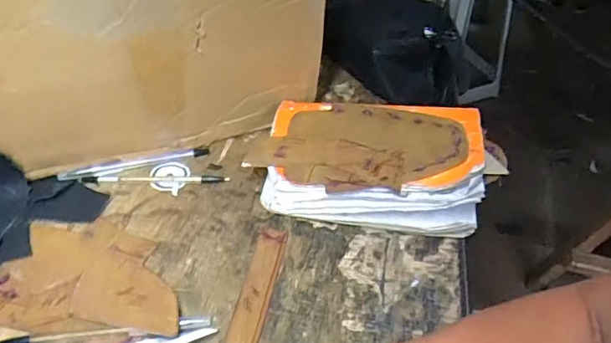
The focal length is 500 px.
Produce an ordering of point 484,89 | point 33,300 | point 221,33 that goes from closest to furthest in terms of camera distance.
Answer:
point 33,300
point 221,33
point 484,89

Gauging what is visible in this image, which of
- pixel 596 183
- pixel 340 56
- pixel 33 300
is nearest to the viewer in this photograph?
pixel 33 300

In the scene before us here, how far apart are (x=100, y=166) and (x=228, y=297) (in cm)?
20.0

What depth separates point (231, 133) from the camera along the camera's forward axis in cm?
54.4

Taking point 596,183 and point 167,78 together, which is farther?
point 596,183

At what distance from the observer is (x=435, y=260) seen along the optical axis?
44.2 centimetres

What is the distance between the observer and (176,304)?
0.396 metres

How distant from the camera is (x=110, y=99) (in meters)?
0.447

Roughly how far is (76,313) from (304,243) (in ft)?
0.628

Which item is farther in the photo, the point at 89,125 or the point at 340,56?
the point at 340,56

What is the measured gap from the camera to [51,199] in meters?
0.472

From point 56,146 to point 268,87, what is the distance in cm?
21.0

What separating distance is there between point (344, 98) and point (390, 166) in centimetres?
19.1

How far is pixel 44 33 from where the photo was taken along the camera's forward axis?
1.269 ft

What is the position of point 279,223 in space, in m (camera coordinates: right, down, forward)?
(-0.024, 0.048, 0.465)

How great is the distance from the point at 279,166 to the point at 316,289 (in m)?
0.118

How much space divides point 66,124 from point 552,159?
159.9cm

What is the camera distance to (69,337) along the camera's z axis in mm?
374

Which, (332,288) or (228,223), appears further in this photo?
(228,223)

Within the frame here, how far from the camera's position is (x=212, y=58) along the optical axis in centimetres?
46.0

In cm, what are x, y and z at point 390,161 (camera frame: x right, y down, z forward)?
(7.7, -0.9, 45.4)

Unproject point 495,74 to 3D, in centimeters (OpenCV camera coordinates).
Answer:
(70.5, -36.1, 186.0)

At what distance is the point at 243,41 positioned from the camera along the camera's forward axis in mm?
465
